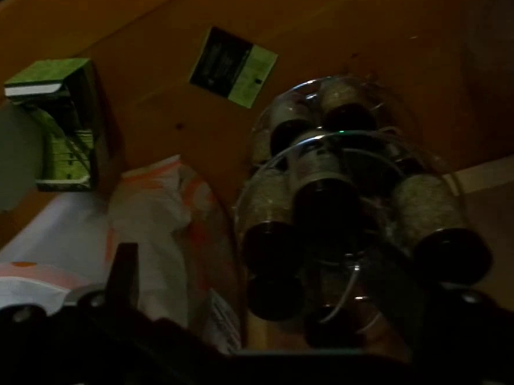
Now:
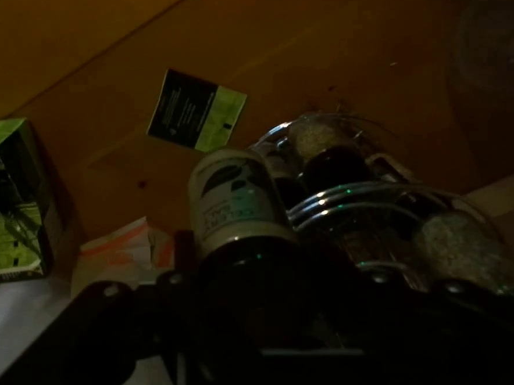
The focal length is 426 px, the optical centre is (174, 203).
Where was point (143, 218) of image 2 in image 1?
[177, 156]
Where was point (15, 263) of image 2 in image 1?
[69, 177]
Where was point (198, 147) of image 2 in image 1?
[231, 98]
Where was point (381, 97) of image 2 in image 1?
[398, 68]
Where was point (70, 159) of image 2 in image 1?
[122, 97]
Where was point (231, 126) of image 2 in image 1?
[261, 82]
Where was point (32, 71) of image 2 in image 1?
[98, 18]
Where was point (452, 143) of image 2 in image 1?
[462, 118]
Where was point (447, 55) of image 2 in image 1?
[464, 34]
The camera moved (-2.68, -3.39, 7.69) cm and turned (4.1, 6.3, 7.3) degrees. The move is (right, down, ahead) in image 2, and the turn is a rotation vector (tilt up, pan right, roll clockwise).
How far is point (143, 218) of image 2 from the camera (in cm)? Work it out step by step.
Match in image 1: (177, 156)
Lens distortion: small
With the camera's turn undone = (177, 156) rotated by (-4.1, -6.3, -7.3) degrees = (126, 189)
Parallax in y = 189 - 218 = -29 px
Pixels from centre = 189 - 203 = -14 px
Depth = (focal length * move down - pixels from centre * move ahead) / parallax = (426 * (-3.39) - (-14) * 7.69) / (-29) = (-1444.14 - (-107.66)) / (-29) = -1336.48 / (-29) = 46.1 cm
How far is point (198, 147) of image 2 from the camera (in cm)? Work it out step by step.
Match in image 1: (231, 98)
Lens distortion: small
With the camera's turn undone = (231, 98) rotated by (-4.1, -6.3, -7.3) degrees = (172, 127)
Parallax in x = 172 - 198 = -26 px
Pixels from centre = 172 - 174 = -2 px
Depth = (focal length * move right - pixels from centre * move ahead) / parallax = (426 * (-2.68) - (-2) * 7.69) / (-26) = (-1141.68 - (-15.38)) / (-26) = -1126.3 / (-26) = 43.3 cm
